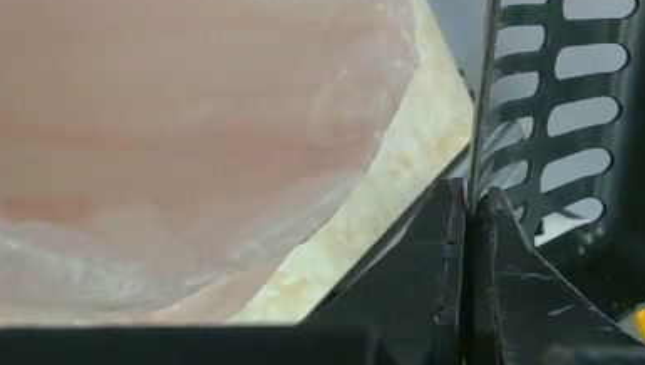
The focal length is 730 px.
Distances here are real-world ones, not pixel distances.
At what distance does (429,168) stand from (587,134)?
2.014 feet

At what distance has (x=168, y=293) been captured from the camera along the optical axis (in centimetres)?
19.9

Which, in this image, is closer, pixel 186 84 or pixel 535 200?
pixel 535 200

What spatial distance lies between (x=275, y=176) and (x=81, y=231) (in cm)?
7.3

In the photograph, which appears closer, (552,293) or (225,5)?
(552,293)

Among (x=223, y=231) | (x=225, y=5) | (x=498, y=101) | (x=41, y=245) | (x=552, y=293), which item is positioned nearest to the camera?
(x=552, y=293)

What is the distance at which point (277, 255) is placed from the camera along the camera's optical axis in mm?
230

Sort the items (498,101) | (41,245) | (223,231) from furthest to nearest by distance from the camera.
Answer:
1. (223,231)
2. (41,245)
3. (498,101)

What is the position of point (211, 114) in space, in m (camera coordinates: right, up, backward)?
(-0.042, 0.027, -0.298)

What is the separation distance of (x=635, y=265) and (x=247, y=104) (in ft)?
0.537

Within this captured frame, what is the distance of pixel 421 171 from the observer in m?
0.763

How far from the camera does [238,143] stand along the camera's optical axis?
0.283 m

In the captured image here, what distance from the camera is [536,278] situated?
0.302 ft

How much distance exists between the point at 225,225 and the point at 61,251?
5.1 centimetres

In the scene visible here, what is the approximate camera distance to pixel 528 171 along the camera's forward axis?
15.7cm

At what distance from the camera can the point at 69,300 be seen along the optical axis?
18.8cm

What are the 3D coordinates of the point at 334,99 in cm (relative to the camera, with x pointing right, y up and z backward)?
(0.5, 3.1, -27.1)

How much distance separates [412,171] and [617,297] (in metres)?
0.578

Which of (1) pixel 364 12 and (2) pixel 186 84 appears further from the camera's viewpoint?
(2) pixel 186 84

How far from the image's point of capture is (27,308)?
0.608 ft

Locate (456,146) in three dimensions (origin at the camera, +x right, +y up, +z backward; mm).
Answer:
(154, 41, -820)

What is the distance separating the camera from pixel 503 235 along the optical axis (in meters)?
0.110

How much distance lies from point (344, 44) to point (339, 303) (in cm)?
20.0
